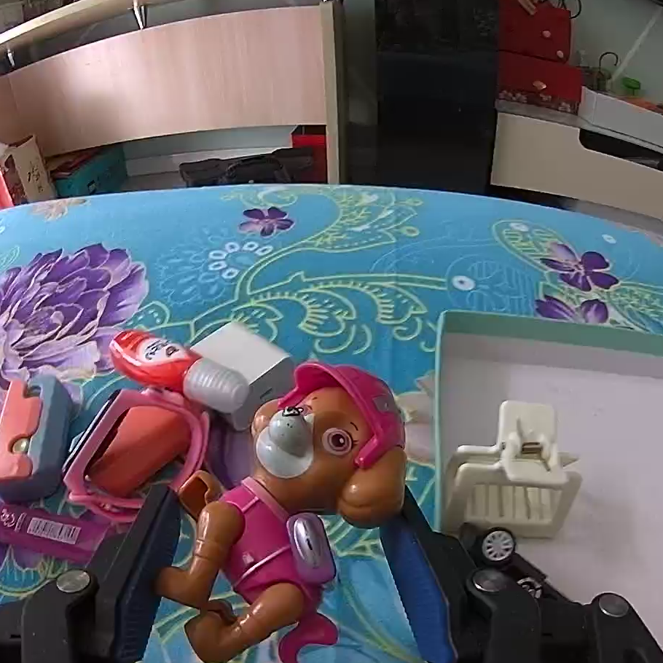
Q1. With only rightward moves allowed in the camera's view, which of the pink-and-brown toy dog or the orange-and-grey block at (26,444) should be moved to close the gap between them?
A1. The orange-and-grey block.

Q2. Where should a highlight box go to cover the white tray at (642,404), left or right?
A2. Right.

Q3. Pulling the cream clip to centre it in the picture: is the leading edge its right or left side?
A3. Left.

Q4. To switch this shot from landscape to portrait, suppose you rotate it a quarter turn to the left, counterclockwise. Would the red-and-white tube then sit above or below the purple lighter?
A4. Above.

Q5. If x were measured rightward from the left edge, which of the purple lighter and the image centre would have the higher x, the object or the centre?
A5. The centre.

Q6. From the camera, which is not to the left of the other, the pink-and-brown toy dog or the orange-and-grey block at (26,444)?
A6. The pink-and-brown toy dog.

